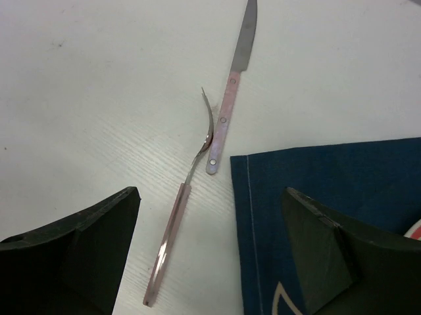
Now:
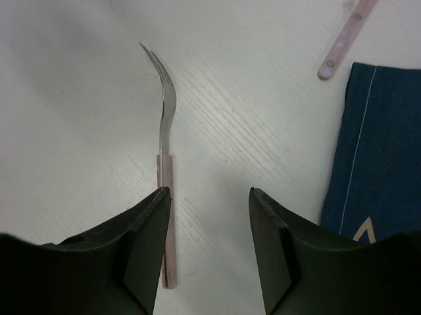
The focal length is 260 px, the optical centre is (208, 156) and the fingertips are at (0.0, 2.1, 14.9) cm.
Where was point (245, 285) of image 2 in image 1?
out of view
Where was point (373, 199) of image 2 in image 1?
[278, 266]
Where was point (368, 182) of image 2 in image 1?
[269, 252]
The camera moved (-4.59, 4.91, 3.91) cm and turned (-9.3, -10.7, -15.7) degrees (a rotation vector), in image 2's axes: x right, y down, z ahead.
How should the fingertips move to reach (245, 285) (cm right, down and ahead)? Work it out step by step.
Same point in image 1: out of view, so can't triangulate
Estimated depth ≈ 21.7 cm
Right of the camera ≈ 3.2 cm
Down from the camera ≈ 10.9 cm
From the fingertips = (right, down, depth) - fingertips = (3.2, 10.9, 21.7) - (0.0, 2.1, 14.9) = (3.2, 8.8, 6.8) cm
If I closed now, would that point be between the fingertips? no
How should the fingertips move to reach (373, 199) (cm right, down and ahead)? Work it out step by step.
Same point in image 1: (278, 266)
Lens distortion: small
With the camera's turn undone = (278, 266) rotated by (9.3, 10.7, 15.7) degrees = (299, 245)
Shift in x = 299 - 373 = -74 px
Pixels from centre = 299 - 208 = 91 px
Depth = (focal length × move right - pixels from centre × move ahead) / shift = (260 × (-4.59) - 91 × 3.91) / (-74) = (-1193.4 - 355.81) / (-74) = -1549.21 / (-74) = 20.9 cm
Right of the camera ≈ 13.5 cm
Down from the camera ≈ 3.5 cm
From the fingertips = (right, down, depth) - fingertips = (13.5, 3.5, 20.9) - (0.0, 2.1, 14.9) = (13.5, 1.4, 6.0) cm
If I closed now, would that point be between the fingertips? no
